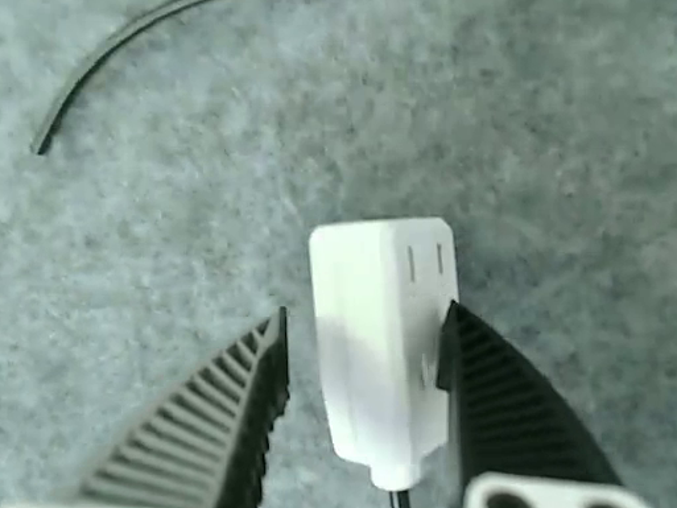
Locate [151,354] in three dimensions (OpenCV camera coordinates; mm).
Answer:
(-49, 26, 158)

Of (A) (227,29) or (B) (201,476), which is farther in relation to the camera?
(A) (227,29)

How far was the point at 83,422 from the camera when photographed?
0.531 ft

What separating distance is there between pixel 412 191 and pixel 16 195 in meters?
0.105

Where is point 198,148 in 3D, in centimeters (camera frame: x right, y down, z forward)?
(-3.6, -2.7, 15.1)

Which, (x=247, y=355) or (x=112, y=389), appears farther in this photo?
(x=112, y=389)

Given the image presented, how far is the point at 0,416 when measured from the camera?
0.544 feet

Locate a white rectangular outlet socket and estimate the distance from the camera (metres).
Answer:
[383, 351], 0.119 metres

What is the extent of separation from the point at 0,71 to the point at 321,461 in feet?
0.433

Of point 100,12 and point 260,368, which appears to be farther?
point 100,12

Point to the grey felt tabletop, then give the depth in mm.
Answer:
[129,247], 156 mm

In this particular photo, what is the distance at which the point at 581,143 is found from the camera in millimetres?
137

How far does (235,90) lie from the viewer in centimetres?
14.9

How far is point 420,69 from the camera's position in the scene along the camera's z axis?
142 millimetres

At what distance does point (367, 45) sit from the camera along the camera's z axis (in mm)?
143

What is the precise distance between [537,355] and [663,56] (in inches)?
2.94

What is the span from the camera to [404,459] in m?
0.121

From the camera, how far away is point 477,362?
10.8cm

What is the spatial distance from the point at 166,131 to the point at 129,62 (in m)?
0.020
